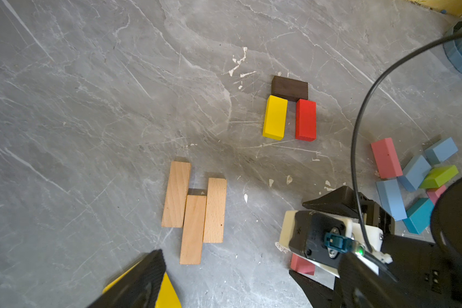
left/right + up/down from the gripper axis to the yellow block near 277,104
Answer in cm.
right by 4.4 cm, up by 2.9 cm
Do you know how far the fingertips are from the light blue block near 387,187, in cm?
30.5 cm
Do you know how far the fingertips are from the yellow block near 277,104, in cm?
23.2 cm
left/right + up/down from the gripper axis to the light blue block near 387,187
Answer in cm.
right by 22.7 cm, down by 8.7 cm
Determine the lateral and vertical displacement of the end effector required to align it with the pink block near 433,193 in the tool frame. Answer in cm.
right by 31.8 cm, down by 10.5 cm
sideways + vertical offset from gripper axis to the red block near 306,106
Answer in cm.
right by 9.3 cm, up by 2.3 cm
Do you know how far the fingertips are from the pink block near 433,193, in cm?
38.6 cm
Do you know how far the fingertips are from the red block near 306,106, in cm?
25.5 cm
